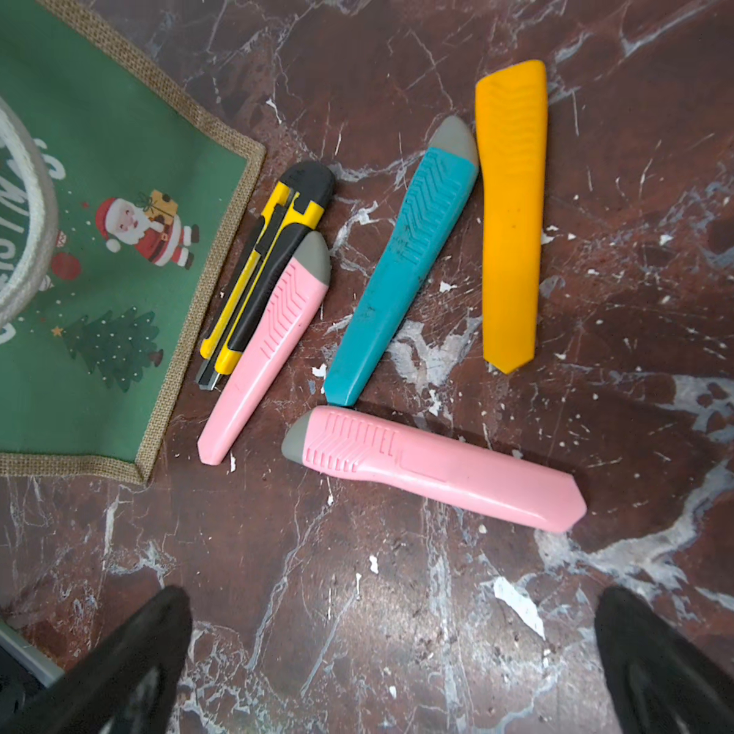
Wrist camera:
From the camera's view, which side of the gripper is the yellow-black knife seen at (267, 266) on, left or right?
left

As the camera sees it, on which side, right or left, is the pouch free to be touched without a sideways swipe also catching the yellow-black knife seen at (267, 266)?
left

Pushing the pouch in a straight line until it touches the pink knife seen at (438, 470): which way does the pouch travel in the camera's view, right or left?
right

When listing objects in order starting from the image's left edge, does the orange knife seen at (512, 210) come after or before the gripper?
after

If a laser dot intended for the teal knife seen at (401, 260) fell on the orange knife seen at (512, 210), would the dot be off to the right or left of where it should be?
right

